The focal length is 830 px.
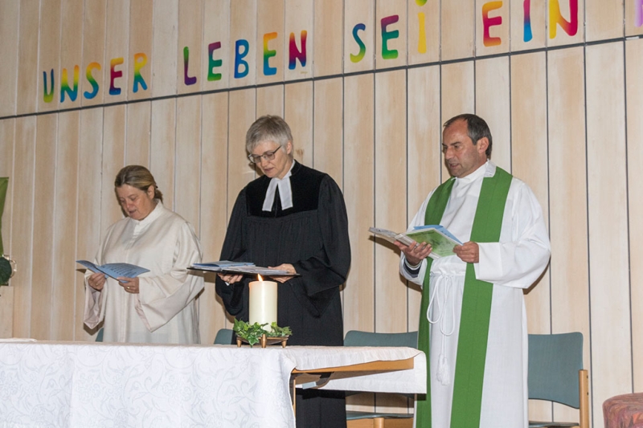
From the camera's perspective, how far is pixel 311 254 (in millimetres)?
4723

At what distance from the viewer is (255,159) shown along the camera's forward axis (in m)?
4.84

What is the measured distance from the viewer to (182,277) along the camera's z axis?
5500 millimetres

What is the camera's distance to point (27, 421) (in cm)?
304

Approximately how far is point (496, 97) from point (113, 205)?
3.20m

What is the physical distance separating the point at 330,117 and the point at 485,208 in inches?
63.2

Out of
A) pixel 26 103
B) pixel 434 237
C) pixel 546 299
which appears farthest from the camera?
pixel 26 103

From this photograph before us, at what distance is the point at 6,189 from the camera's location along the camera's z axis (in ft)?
23.5

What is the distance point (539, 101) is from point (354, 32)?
1.42 meters

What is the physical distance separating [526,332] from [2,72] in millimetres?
5209

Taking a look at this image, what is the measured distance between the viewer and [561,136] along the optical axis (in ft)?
16.4

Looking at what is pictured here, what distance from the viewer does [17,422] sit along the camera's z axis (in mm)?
3055

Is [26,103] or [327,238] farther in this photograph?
[26,103]

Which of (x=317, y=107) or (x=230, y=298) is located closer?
(x=230, y=298)

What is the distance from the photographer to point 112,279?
555 centimetres

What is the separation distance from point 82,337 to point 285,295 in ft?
8.69

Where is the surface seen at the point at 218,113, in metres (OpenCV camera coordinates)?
(-0.78, -0.76, 6.30)

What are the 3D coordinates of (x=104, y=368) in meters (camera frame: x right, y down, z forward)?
(-0.76, 0.54, 2.92)

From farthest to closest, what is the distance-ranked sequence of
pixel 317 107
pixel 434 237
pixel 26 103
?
1. pixel 26 103
2. pixel 317 107
3. pixel 434 237

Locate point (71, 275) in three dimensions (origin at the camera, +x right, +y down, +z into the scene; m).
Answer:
(-2.03, 0.50, 6.79)

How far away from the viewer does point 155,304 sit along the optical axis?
17.5ft

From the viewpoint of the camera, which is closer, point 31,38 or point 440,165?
point 440,165

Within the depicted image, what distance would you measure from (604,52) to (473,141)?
100 cm
